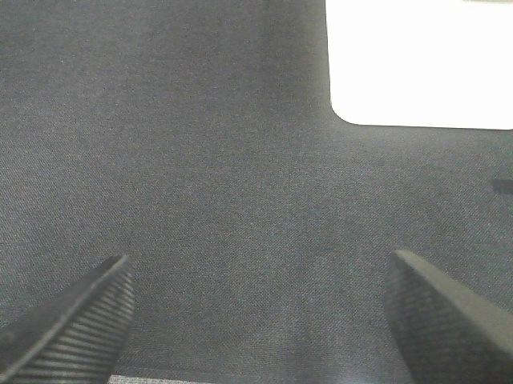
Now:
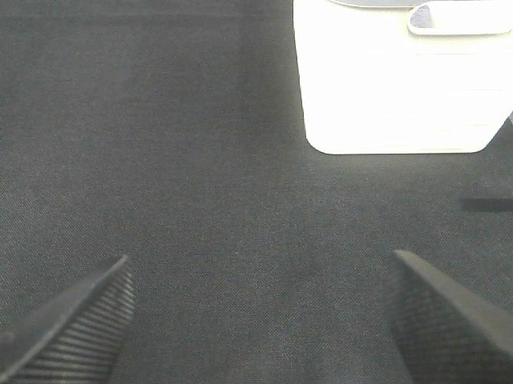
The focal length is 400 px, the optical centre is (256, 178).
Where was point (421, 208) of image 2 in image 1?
[449, 187]
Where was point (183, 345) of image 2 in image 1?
[195, 313]
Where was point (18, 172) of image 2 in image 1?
[33, 128]
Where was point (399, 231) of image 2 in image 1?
[423, 210]
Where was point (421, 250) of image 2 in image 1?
[445, 232]
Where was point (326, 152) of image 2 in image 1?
[352, 122]
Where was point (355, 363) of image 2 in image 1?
[368, 343]
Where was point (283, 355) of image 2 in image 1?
[295, 330]
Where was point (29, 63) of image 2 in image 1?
[44, 12]
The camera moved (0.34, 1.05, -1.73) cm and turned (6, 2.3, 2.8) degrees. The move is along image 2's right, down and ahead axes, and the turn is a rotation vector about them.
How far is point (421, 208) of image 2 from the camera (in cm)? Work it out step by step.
In image 1: (449, 187)
Lens distortion: small
Corrected for the turn = (449, 187) rotated by (-6, -2.3, -2.8) degrees = (432, 220)
Parallax in y = 220 - 208 = 12 px
Pixels from centre = 220 - 178 = 42 px
Depth = (focal length · move down - pixels from centre · move ahead) / parallax = (400 · 1.05 - 42 · (-1.73)) / 12 = (420 - (-72.66)) / 12 = 492.66 / 12 = 41.1 cm
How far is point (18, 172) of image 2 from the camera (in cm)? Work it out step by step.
In image 1: (33, 128)
Lens distortion: small
Corrected for the turn = (33, 128) rotated by (-6, -2.3, -2.8) degrees = (12, 181)
Parallax in y = 181 - 172 = 9 px, too small to triangulate
Depth ≈ 45.5 cm
